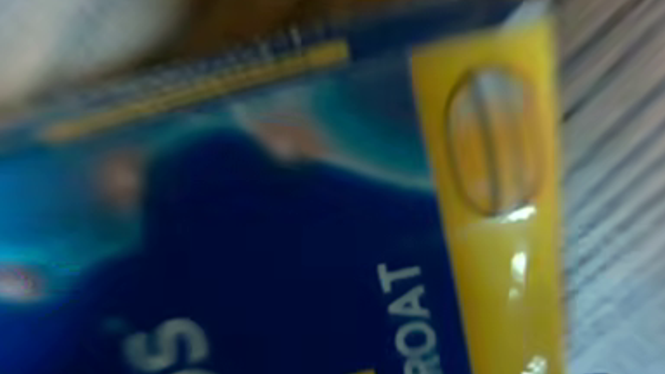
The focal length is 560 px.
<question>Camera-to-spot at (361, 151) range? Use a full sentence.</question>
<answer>The scene depth at the spot at (361, 151) is 52 mm.</answer>
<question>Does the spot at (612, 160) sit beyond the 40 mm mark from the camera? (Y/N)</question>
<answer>Y.</answer>
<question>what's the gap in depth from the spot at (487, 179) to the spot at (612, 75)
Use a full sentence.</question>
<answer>The depth offset of the spot at (612, 75) relative to the spot at (487, 179) is 30 mm.</answer>
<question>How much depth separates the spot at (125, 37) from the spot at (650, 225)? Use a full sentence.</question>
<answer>The depth of the spot at (650, 225) exceeds that of the spot at (125, 37) by 21 mm.</answer>
